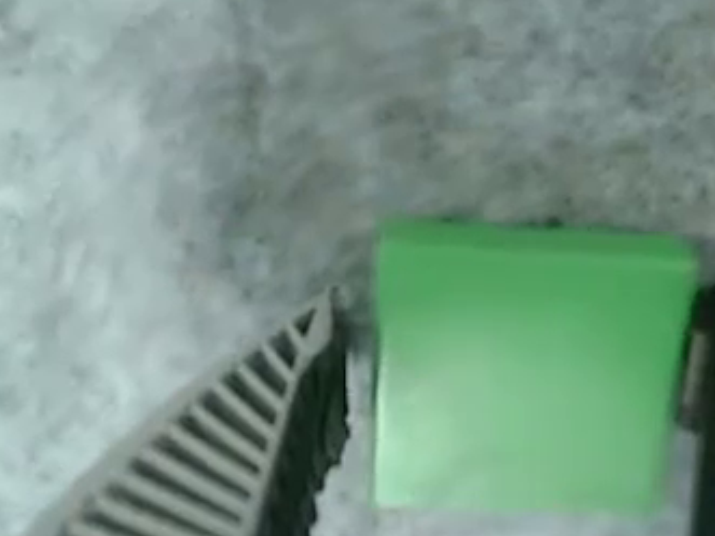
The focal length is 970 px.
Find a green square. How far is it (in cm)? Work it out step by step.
Pixel: (528, 342)
Endpoints: (379, 363), (679, 373)
Size in pixels = √((679 - 379)² + (373 - 363)²) = 300 px
Real size ≈ 3.5 cm
Distance = focal length · real size / size in pixels = 970 · 3.5 / 300 = 11.3 cm
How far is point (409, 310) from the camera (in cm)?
11.1
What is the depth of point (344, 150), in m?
0.113
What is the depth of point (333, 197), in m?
0.115
